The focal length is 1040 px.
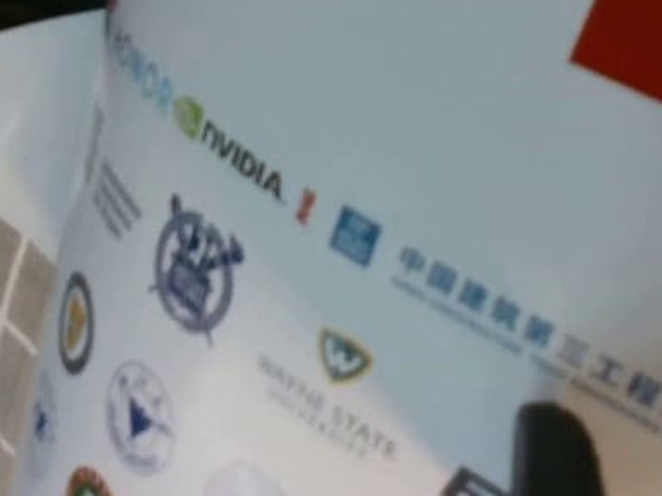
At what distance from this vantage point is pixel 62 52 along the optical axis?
26.5cm

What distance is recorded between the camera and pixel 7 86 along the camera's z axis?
0.283 m

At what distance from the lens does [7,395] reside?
0.329 metres

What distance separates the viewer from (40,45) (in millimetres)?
270

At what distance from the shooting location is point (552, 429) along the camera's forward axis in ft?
0.357

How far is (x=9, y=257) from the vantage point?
0.310m

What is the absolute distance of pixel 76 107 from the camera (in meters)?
0.267
